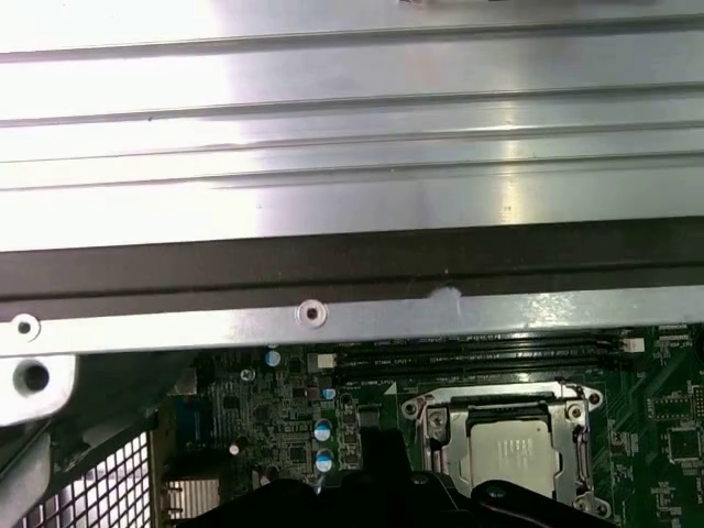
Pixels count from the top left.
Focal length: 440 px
The distance from the camera to the spot at pixel (74, 152) is 252 mm.
Relative to the camera, the spot at pixel (662, 498) sits at a depth of 219 mm.
The camera sees the spot at pixel (119, 31) at a depth of 250 mm.
The distance from the camera to the spot at pixel (105, 272) is 74 mm.
Relative to the camera, the spot at pixel (35, 404) sits at a depth of 76 mm.
Between the spot at pixel (604, 451) and the spot at pixel (570, 325), the one that comes first in depth is the spot at pixel (570, 325).
